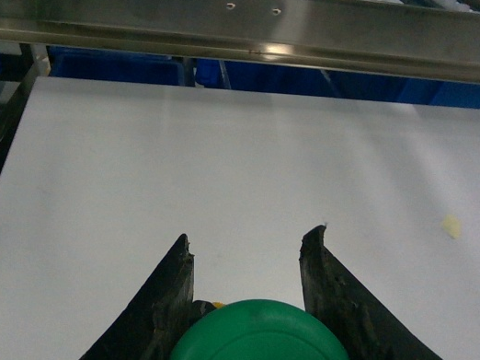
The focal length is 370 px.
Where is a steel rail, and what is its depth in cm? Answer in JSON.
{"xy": [209, 23], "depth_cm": 45.0}
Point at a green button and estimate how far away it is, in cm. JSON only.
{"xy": [258, 340], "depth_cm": 6.7}
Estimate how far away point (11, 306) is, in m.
0.34
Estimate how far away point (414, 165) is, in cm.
53.4
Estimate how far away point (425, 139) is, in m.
0.57
